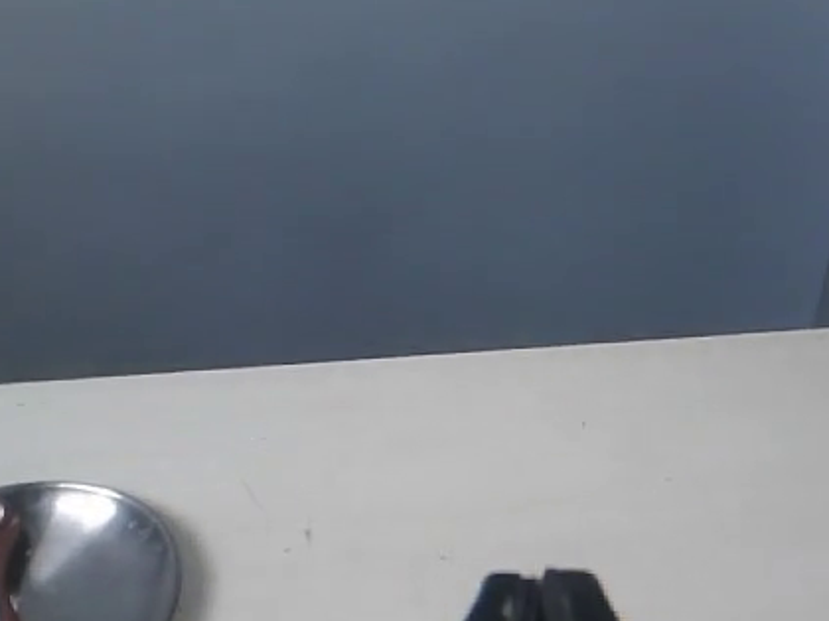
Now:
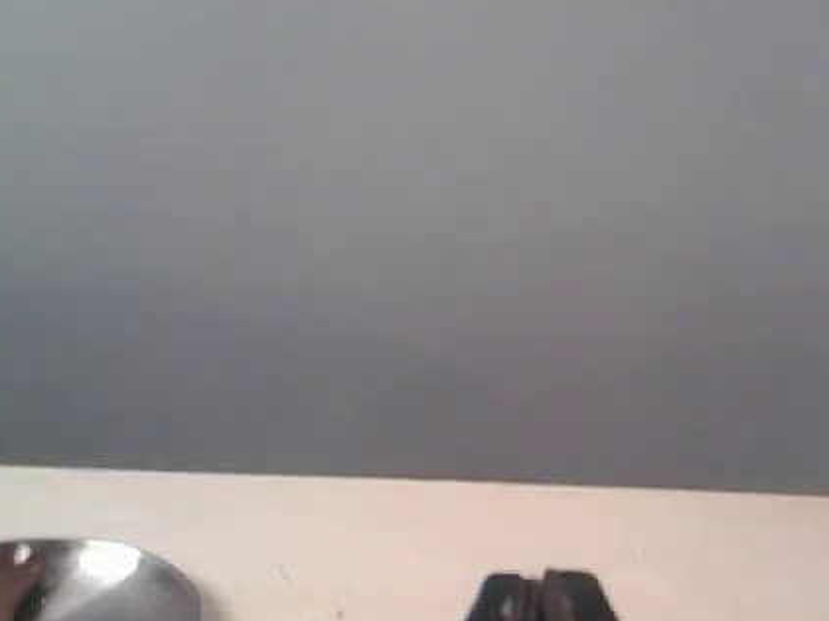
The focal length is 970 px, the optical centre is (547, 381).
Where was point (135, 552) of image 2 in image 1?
[106, 493]
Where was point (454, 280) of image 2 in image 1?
[373, 114]
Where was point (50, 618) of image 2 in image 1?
[39, 573]
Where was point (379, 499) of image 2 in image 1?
[329, 390]
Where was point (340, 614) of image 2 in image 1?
[308, 534]
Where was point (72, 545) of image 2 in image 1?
[44, 488]
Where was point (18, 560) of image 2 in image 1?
out of view
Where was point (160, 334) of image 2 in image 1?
[74, 199]
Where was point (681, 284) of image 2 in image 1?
[611, 94]
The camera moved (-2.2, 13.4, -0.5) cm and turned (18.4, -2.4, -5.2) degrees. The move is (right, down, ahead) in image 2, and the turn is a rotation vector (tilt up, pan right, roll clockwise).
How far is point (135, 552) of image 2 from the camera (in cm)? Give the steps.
Same point in image 1: (106, 493)
Lens distortion: small
Without the rotation = (106, 493) rotated by (-18.4, 2.4, 5.2) degrees = (95, 783)
Parallax in y = 783 - 552 = 231 px
Pixels from centre = 783 - 381 = 402 px
Depth = (focal length * move down - pixels from centre * move ahead) / parallax = (970 * 13.4 - 402 * (-0.5)) / 231 = (12998 - (-201)) / 231 = 13199 / 231 = 57.1 cm
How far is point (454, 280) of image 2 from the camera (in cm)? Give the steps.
Same point in image 1: (373, 114)
Lens distortion: small
Without the rotation = (373, 114) rotated by (-18.4, 2.4, 5.2) degrees = (430, 420)
Parallax in y = 420 - 280 = 140 px
Pixels from centre = 420 - 381 = 39 px
Depth = (focal length * move down - pixels from centre * move ahead) / parallax = (970 * 13.4 - 39 * (-0.5)) / 140 = (12998 - (-19.5)) / 140 = 13017.5 / 140 = 93.0 cm
